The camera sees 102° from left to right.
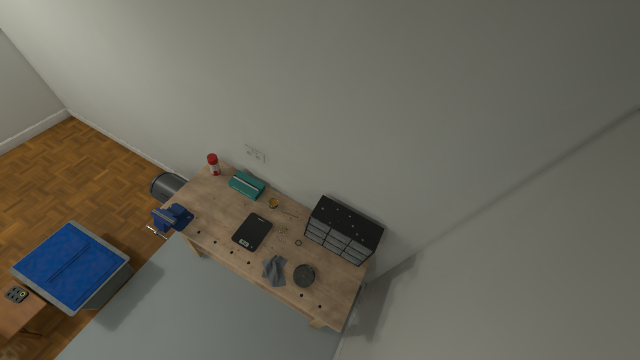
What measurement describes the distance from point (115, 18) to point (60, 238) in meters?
1.65

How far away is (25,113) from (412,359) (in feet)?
12.39

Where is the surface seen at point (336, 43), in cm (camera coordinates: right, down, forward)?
(5.5, -45.6, 86.8)

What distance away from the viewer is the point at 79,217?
90.71 inches

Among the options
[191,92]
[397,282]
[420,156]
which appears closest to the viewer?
[420,156]

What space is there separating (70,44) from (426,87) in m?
2.30

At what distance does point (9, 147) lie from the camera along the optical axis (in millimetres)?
2512

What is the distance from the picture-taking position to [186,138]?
1.94 m

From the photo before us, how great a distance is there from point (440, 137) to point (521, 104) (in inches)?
9.78

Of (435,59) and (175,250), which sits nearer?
(435,59)

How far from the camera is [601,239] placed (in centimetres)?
55.0

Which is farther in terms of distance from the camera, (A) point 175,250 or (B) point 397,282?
(A) point 175,250

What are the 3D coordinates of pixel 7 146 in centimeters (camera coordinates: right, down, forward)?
(-299.9, -32.1, 249.5)

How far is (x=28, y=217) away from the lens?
223.4 cm

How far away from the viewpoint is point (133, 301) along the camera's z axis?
6.688ft

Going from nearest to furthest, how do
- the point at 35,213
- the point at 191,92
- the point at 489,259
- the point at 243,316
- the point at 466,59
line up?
the point at 466,59 → the point at 489,259 → the point at 191,92 → the point at 243,316 → the point at 35,213

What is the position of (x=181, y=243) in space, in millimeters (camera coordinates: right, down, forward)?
(-1242, 570, 2333)

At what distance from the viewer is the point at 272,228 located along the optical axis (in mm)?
1664

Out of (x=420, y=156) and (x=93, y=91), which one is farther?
(x=93, y=91)

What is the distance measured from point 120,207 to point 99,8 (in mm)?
1726

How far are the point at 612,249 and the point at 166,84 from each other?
1.94m

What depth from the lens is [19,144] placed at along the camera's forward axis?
2571mm

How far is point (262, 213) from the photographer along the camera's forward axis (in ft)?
5.60
